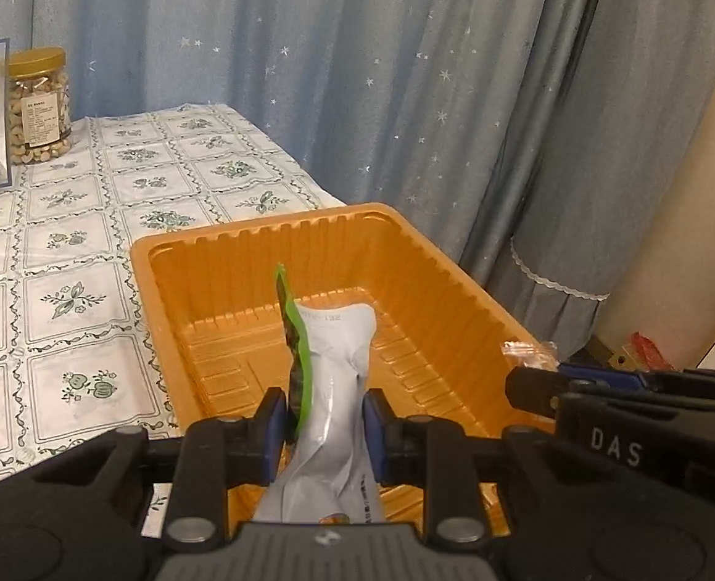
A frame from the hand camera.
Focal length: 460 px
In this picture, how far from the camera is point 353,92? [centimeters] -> 87.0
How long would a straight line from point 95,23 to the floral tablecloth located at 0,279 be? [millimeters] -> 524
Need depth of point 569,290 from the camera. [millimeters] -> 1230
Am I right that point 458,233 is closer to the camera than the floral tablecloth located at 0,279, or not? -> No.
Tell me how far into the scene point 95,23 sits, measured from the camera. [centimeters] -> 56.9
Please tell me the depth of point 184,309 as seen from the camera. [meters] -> 0.312
